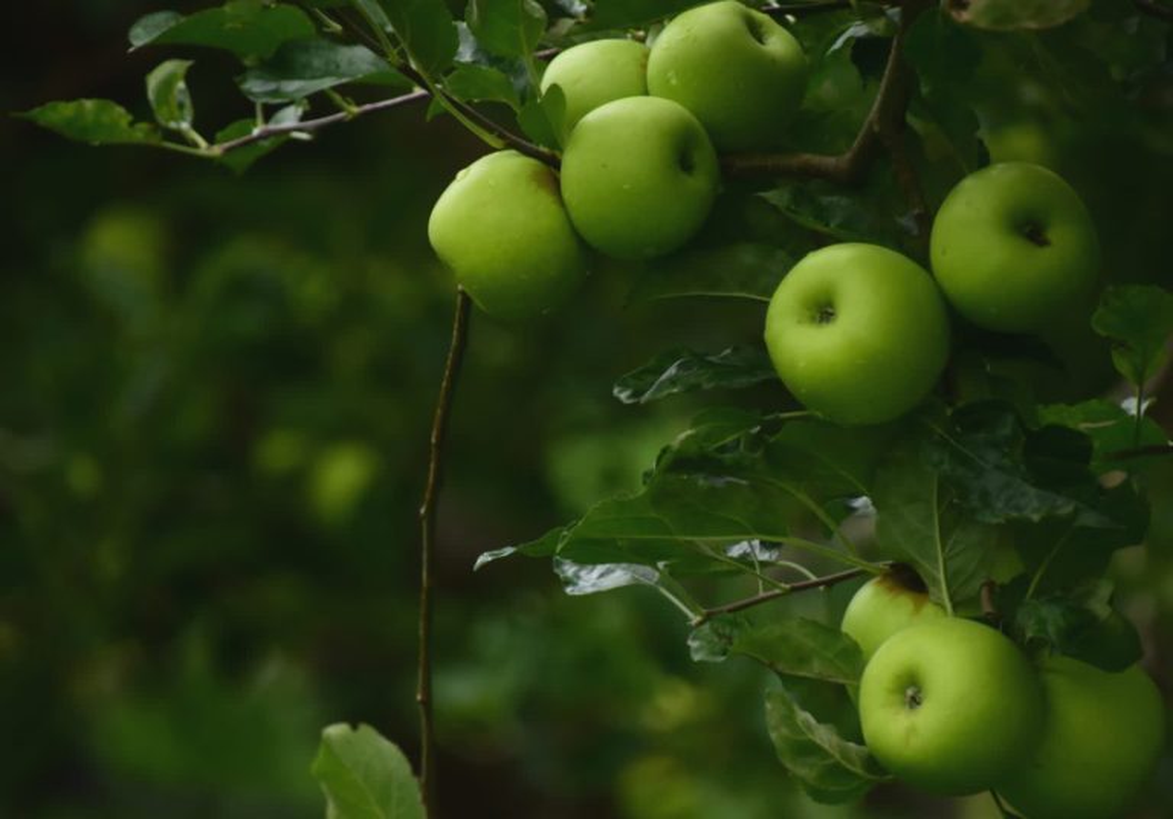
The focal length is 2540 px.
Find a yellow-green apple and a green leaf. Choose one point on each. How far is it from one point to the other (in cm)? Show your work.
Yellow-green apple: pixel (857, 333), depth: about 93.2 cm
Green leaf: pixel (930, 526), depth: about 96.9 cm
Offset across the image: about 7.9 cm
Depth offset = 96.9 - 93.2 = 3.7 cm
Total distance = sqrt(offset across the image^2 + depth offset^2) = sqrt(7.9^2 + 3.7^2) = 8.7 cm
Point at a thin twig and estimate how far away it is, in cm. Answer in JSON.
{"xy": [429, 546], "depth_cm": 107.3}
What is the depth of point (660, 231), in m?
0.978
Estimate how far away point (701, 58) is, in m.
0.985
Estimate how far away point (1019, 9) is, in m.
0.900
